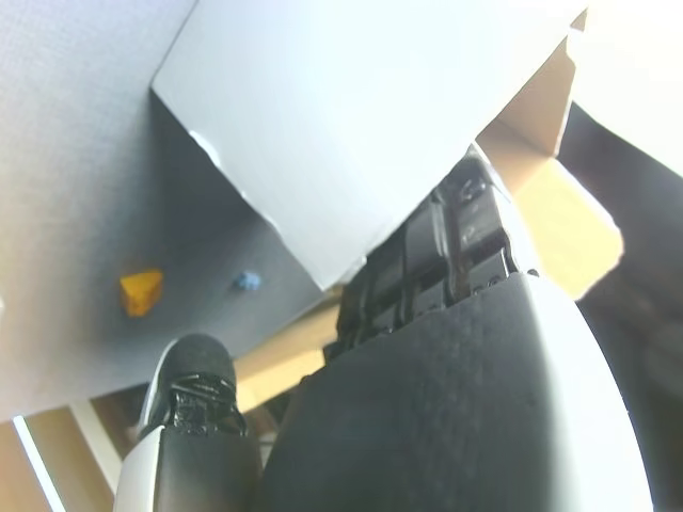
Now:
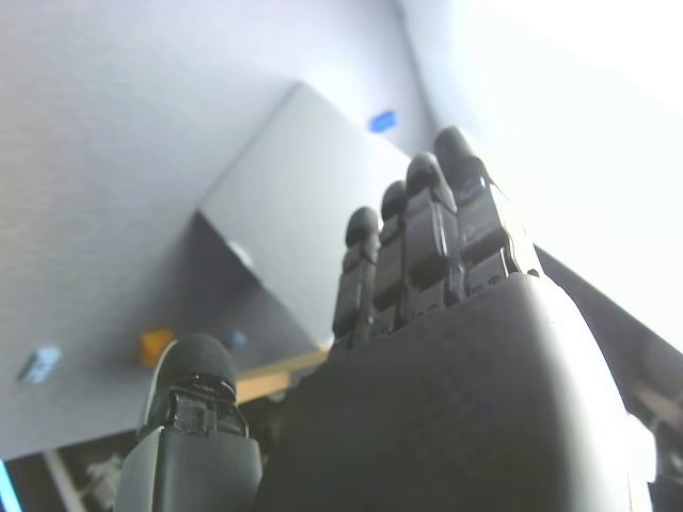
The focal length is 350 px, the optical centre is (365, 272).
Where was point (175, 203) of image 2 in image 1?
[111, 78]
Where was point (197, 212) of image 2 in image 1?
[152, 93]
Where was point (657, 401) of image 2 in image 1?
out of view
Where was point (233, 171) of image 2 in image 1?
[192, 21]
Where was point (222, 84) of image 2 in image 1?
out of view
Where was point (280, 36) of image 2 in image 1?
out of view
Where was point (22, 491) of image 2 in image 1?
[48, 444]
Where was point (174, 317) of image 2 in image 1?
[159, 256]
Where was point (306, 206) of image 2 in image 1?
[303, 52]
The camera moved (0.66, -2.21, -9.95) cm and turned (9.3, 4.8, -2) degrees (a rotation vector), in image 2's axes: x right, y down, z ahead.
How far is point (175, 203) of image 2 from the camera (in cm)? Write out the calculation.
In image 1: (111, 78)
Lens distortion: small
With the camera's turn undone = (111, 78) rotated by (-9.3, -4.8, 2) degrees = (91, 128)
Parallax in x = 91 - 175 = -84 px
Pixels from centre = 91 - 365 = -274 px
Depth = (focal length * move right - pixels from centre * move ahead) / parallax = (350 * 0.66 - (-274) * (-9.95)) / (-84) = (231 - 2726.3) / (-84) = -2495.3 / (-84) = 29.7 cm
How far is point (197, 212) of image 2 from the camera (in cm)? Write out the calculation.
In image 1: (152, 93)
Lens distortion: small
With the camera's turn undone = (152, 93) rotated by (-9.3, -4.8, 2) degrees = (132, 145)
Parallax in y = 145 - 212 = -67 px
Pixels from centre = 145 - 272 = -127 px
Depth = (focal length * move down - pixels from centre * move ahead) / parallax = (350 * (-2.21) - (-127) * (-9.95)) / (-67) = (-773.5 - 1263.65) / (-67) = -2037.15 / (-67) = 30.4 cm
